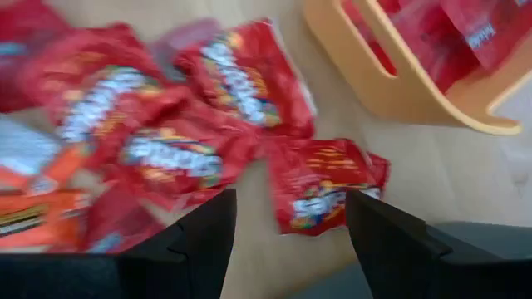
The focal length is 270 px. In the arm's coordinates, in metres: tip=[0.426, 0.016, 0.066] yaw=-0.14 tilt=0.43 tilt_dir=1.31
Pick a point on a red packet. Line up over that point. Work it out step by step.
Red packet: at (327, 191)
Where the gripper would land: (279, 187)
Offset right in the picture: about 0.029 m
Offset up in the picture: about -0.002 m
Picture right, in the arm's axes = (cos(yaw), sin(yaw)) = (cos(-0.14), sin(-0.14)) = (0.990, -0.140)
Picture up, in the arm's axes = (-sin(yaw), cos(yaw)) = (0.140, 0.990)
Move = offset right * picture right + offset up * picture up = 0.029 * (0.990, -0.140) + (-0.002) * (0.140, 0.990) = (0.028, -0.006) m
Target = tip + move = (0.426, 0.016) + (0.028, -0.006) = (0.454, 0.010) m
Distance to move = sqrt(0.028^2 + (-0.006)^2) = 0.029 m
Lined up before the move (within 0.02 m)? 0.029 >= 0.02, so no
